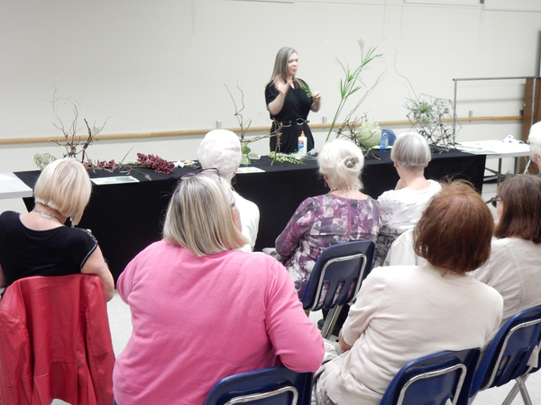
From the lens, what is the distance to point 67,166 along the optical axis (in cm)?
202

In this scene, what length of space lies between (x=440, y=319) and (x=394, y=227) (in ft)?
4.40

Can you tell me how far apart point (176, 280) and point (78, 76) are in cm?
420

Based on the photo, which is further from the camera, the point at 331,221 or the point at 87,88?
the point at 87,88

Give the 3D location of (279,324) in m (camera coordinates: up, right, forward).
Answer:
(-0.30, 0.02, 1.38)

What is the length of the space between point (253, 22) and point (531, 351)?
468 centimetres

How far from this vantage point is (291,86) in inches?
179

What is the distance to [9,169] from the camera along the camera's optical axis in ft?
16.4

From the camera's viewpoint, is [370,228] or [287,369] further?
[370,228]

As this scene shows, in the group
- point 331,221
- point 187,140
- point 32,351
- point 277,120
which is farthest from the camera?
point 187,140

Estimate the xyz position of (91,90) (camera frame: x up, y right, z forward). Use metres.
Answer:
(1.05, -1.67, 5.17)

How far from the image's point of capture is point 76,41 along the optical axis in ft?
16.4

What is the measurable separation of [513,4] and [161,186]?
6033mm

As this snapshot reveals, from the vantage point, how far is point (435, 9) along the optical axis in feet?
22.5

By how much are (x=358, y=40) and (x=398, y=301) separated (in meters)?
5.41

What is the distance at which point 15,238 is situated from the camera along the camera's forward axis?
1.91 meters

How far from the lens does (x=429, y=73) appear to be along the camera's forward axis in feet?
22.9

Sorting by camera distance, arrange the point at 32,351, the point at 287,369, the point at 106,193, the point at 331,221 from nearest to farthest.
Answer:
the point at 287,369
the point at 32,351
the point at 331,221
the point at 106,193

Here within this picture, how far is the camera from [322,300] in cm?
246

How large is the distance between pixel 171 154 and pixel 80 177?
3.70 m

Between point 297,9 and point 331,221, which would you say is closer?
point 331,221

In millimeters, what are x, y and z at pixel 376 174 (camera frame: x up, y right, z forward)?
(215, 803, 4188)

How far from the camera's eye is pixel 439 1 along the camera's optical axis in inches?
268
